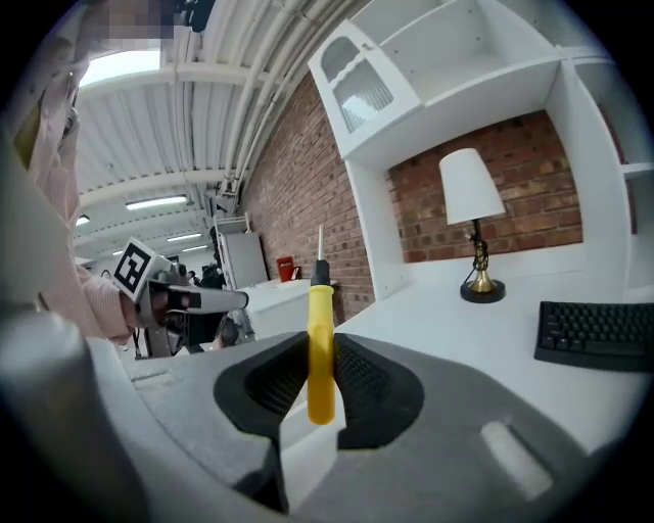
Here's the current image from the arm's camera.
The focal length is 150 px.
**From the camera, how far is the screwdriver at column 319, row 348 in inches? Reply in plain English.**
That's 4.0 inches.

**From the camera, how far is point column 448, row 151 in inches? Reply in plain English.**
That's 17.0 inches.

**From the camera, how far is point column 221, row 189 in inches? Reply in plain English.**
That's 100.7 inches.

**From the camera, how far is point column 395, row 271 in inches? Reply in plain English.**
That's 23.2 inches.

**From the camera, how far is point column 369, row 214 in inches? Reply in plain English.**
That's 20.1 inches.

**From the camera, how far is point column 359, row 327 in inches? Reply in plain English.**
That's 14.7 inches.

